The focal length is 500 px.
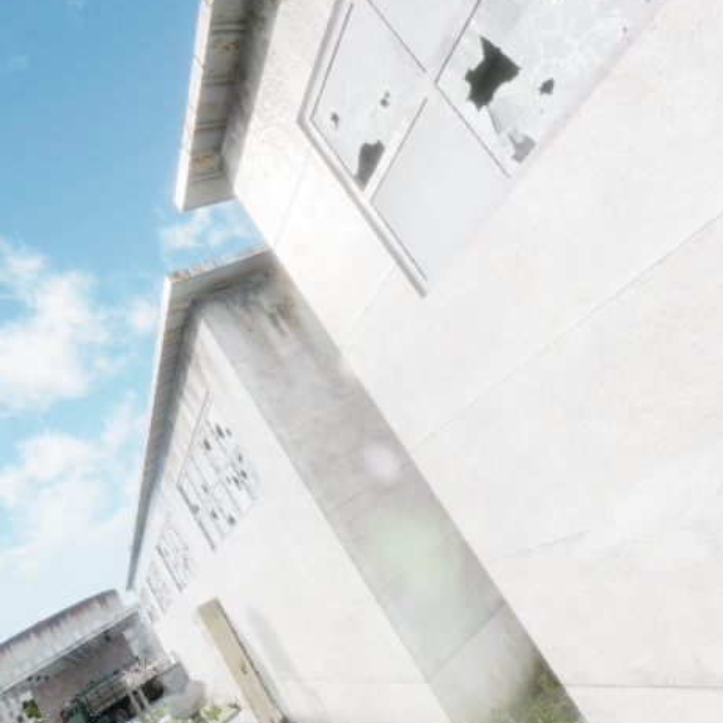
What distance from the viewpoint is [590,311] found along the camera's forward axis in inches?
130

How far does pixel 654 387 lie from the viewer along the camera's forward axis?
10.2ft

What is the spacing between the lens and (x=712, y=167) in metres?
2.60

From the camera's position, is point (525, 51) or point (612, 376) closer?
point (612, 376)

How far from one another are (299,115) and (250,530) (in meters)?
7.80

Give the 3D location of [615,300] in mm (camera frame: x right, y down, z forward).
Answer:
(1569, -362, 3150)

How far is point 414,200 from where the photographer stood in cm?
715

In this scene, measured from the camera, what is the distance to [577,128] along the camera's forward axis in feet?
9.96

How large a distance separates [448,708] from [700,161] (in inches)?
273

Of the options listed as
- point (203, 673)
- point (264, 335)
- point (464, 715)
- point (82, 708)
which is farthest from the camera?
point (82, 708)

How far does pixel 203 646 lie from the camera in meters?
19.4

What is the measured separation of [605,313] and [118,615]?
53619mm

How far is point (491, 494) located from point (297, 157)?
3.67 metres

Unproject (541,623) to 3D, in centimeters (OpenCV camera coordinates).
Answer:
(169, 246, 450)

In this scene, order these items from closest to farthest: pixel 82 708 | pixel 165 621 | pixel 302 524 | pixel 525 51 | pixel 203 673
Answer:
1. pixel 302 524
2. pixel 525 51
3. pixel 203 673
4. pixel 165 621
5. pixel 82 708

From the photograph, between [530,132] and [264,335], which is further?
[530,132]

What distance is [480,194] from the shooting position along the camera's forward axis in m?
7.94

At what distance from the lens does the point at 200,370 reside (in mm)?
8961

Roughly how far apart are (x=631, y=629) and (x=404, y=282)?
133 inches

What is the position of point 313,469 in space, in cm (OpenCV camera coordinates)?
(-73, 166, 752)

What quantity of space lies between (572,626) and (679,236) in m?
3.33

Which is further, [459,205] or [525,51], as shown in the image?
[525,51]

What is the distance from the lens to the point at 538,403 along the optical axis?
3.80 m
